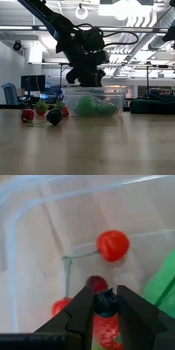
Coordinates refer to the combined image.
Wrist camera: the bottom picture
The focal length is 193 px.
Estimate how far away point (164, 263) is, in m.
0.133
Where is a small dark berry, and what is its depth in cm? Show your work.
Position in the image: (105, 300)
Edges: (106, 290), (106, 317)
Apparent size = 317 - 290 = 27 px
Real size ≈ 1.3 cm
Depth = focal length × real size / apparent size = 193 × 1.3 / 27 = 9.3 cm
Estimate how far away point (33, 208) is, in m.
0.178
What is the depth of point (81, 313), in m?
0.071
